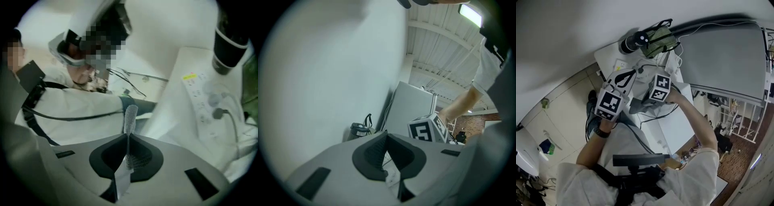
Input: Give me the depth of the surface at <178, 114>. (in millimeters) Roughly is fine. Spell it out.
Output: one hundred eighty-two millimetres
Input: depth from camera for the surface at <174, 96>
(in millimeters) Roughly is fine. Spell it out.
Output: two hundred millimetres
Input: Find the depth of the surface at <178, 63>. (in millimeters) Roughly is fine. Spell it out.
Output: one hundred ninety-four millimetres
